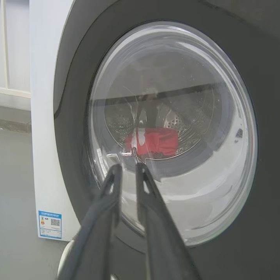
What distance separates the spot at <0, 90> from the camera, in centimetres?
About 100.5 centimetres from the camera.
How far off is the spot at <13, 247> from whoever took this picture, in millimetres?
Looks like 529 millimetres.
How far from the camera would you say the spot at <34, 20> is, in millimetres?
I'd say 320 millimetres.
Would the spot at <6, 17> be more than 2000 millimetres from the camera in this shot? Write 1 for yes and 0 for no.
0
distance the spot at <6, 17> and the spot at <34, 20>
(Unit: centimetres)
Estimated: 79.8 centimetres.
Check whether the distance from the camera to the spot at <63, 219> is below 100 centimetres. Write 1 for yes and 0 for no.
1
